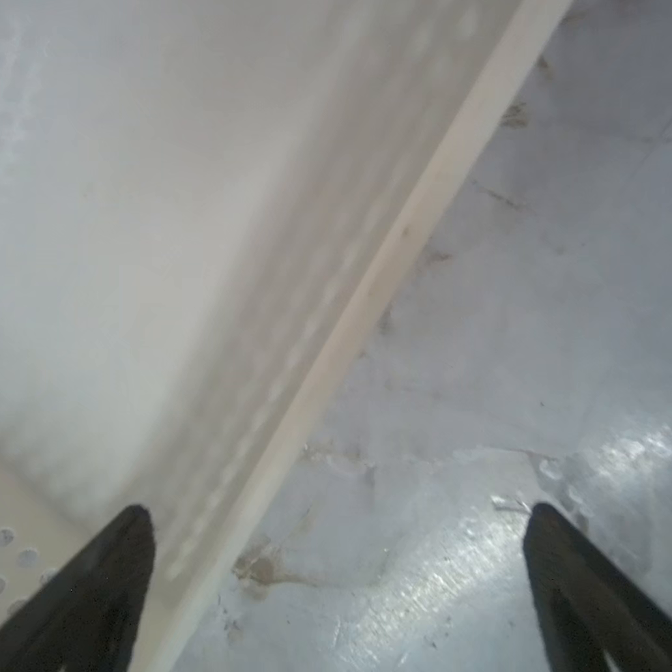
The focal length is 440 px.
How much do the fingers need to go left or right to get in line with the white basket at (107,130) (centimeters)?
left by 9.9

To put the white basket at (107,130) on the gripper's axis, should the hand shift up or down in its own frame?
up

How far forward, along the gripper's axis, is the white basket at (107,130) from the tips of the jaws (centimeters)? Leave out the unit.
12.8

